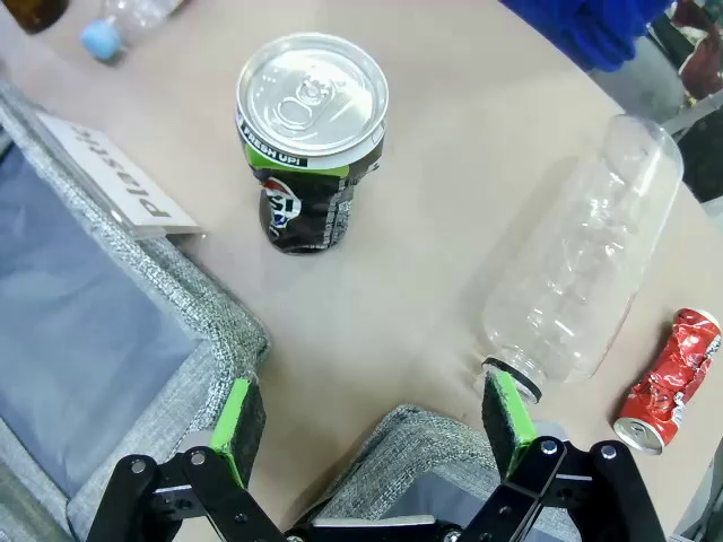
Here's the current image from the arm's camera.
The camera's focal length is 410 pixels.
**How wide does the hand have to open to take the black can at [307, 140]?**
0.051 meters

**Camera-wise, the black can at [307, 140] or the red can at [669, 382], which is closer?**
the black can

